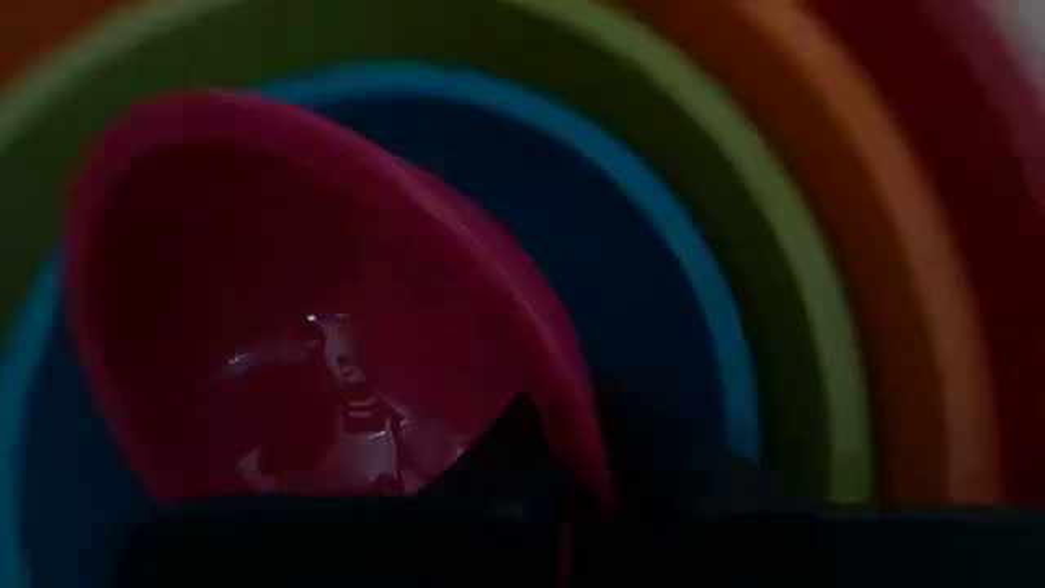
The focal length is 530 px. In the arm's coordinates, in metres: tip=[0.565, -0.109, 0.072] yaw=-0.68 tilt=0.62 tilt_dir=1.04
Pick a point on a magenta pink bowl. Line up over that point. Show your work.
Magenta pink bowl: pixel (247, 278)
Spot straight below the gripper: (574, 386)
Offset right in the picture ~ -0.075 m
Offset up in the picture ~ 0.024 m
Picture right, in the arm's axes = (cos(yaw), sin(yaw)) = (cos(-0.68), sin(-0.68)) = (0.778, -0.629)
Picture up, in the arm's axes = (-sin(yaw), cos(yaw)) = (0.629, 0.778)
Move = offset right * picture right + offset up * picture up = -0.075 * (0.778, -0.629) + 0.024 * (0.629, 0.778) = (-0.043, 0.066) m
New position = tip + move = (0.565, -0.109) + (-0.043, 0.066) = (0.522, -0.043) m
Length of the move = sqrt((-0.043)**2 + 0.066**2) = 0.079 m
Lined up before moving (within 0.02 m)? 0.079 >= 0.02, so no
